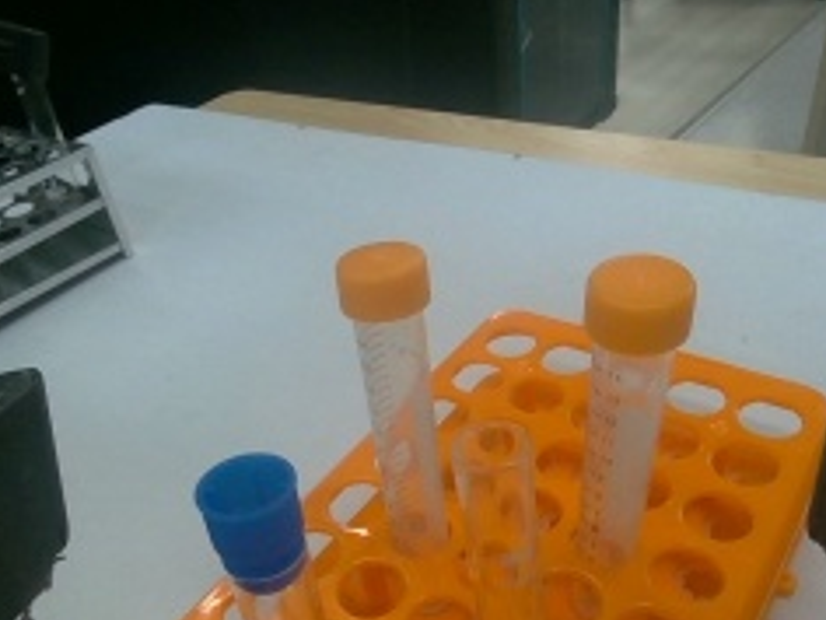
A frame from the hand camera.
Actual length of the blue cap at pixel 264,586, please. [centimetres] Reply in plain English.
I'd guess 2.3 centimeters.
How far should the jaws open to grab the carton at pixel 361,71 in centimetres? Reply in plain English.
I don't see a carton.
